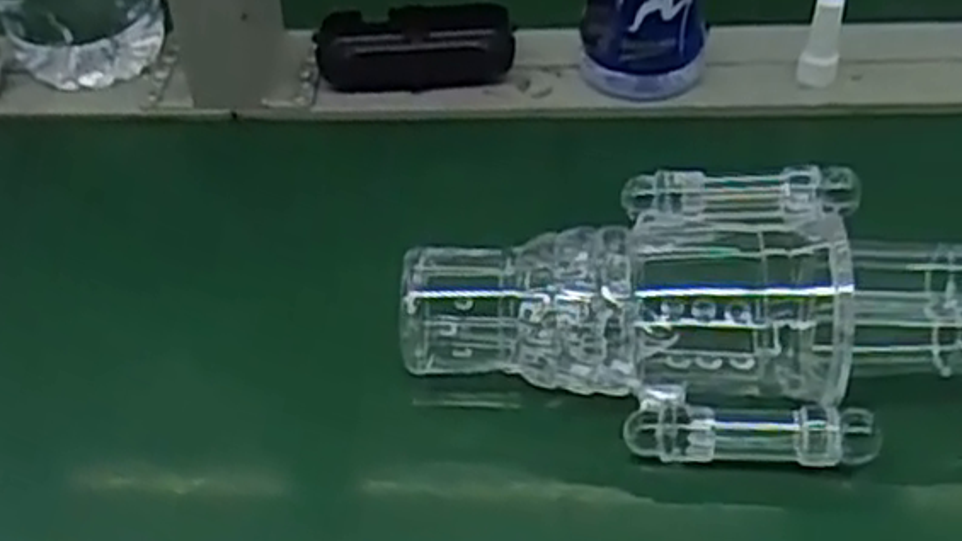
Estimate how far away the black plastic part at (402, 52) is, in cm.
66.2
